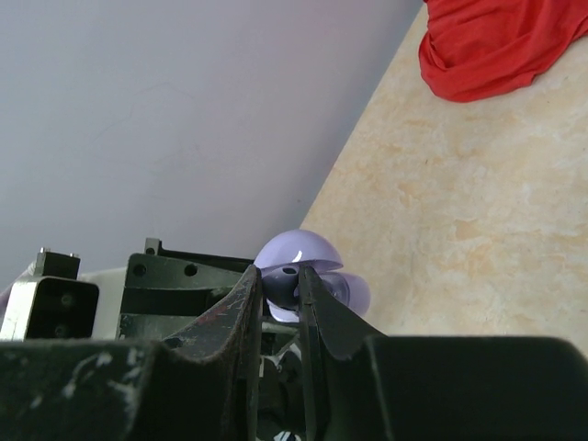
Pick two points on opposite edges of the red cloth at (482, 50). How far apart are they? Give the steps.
Physical size ≈ 20.9 cm
Edge pixels: (419, 50), (563, 50)
Apparent size = 563 - 419 = 144 px
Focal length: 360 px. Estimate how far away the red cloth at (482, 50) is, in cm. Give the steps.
Distance from the camera = focal length · physical size / apparent size = 360 · 20.9 / 144 = 52.2 cm
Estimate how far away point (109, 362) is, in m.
0.032
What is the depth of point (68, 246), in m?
0.598
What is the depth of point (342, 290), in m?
0.151
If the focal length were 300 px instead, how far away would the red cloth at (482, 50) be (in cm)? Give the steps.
Distance from the camera = focal length · physical size / apparent size = 300 · 20.9 / 144 = 43.5 cm
